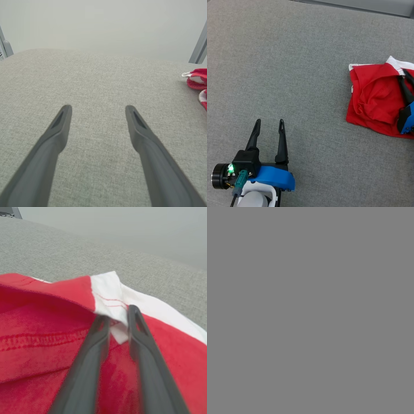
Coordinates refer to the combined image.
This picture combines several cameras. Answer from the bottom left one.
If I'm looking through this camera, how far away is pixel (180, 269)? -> around 0.205 m
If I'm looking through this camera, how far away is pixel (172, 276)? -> around 0.190 m
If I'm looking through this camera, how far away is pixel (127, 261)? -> around 0.220 m
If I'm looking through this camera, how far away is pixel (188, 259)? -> around 0.459 m
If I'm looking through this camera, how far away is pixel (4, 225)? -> around 0.345 m
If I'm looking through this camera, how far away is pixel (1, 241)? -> around 0.279 m
